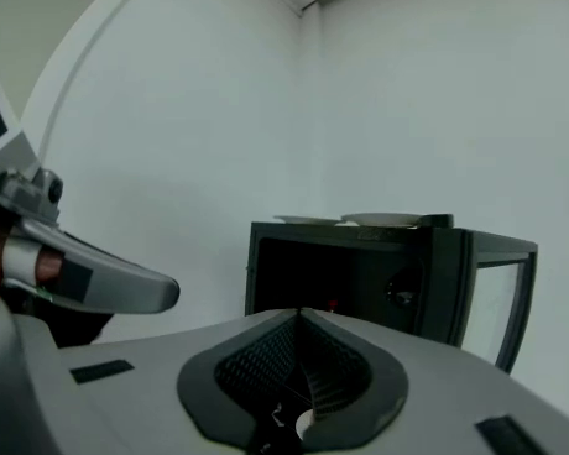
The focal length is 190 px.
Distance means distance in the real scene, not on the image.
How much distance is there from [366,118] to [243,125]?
0.513 metres

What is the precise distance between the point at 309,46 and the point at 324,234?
49.27 inches

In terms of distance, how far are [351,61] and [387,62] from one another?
0.648ft

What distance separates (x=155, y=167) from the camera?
512 millimetres

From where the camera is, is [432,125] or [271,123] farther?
[271,123]

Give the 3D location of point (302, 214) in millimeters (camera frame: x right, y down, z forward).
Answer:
(79, -57, 818)

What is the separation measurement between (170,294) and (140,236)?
0.523 metres

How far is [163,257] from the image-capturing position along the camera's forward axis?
0.546m

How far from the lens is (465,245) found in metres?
0.131

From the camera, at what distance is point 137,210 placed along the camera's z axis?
1.600 feet

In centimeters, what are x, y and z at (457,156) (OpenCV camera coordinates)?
(54.0, -22.1, 42.8)

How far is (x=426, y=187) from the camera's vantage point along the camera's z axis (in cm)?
50.0

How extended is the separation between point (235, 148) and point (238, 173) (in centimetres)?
10.1

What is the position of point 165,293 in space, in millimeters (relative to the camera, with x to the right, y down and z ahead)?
(-79, 44, 111)

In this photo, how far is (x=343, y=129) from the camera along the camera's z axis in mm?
718

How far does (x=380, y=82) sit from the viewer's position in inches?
23.86

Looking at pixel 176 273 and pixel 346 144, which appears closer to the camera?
pixel 176 273

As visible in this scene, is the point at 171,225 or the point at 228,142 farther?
the point at 228,142

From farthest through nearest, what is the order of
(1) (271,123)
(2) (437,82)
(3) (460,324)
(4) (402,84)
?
1. (1) (271,123)
2. (4) (402,84)
3. (2) (437,82)
4. (3) (460,324)

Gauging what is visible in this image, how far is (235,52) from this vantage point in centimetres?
64.7

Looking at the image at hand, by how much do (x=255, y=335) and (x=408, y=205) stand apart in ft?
2.079

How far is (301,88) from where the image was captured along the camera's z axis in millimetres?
880

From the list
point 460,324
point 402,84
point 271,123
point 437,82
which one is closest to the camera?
point 460,324
